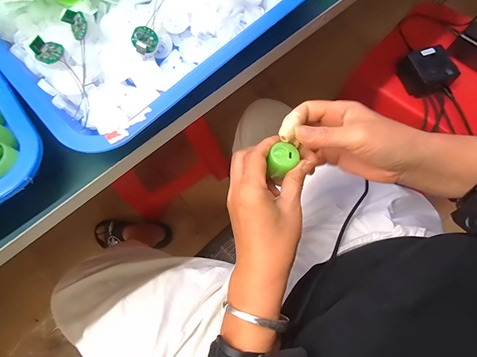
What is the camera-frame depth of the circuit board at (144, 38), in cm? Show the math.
Edges: (144, 25), (144, 55)
Real size across the line of sight: about 2.8 cm
Size in the image = 55 - 25 = 30 px
Focal length: about 280 px
Distance from the camera = focal length * real size / size in the image = 280 * 2.8 / 30 = 26.1 cm
